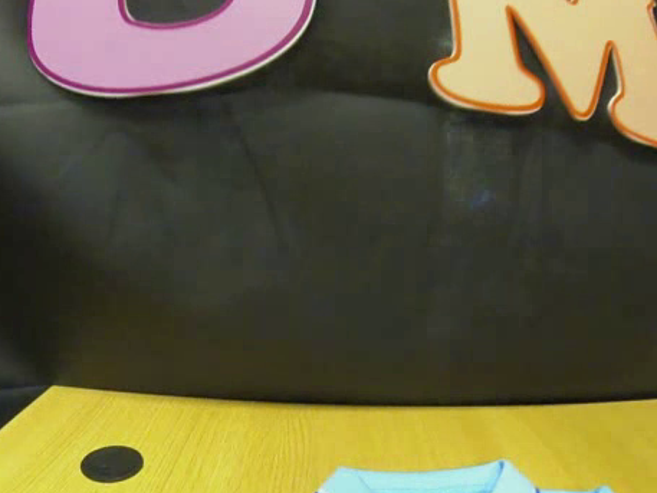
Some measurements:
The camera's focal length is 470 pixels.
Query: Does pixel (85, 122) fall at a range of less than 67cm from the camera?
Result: yes
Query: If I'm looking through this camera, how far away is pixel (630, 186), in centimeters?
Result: 39.1cm
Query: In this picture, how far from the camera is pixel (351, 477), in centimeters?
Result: 28.2cm
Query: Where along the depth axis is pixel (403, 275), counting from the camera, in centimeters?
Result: 40.6cm
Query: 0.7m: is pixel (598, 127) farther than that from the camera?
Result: no
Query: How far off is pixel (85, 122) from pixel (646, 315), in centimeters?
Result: 59.6cm
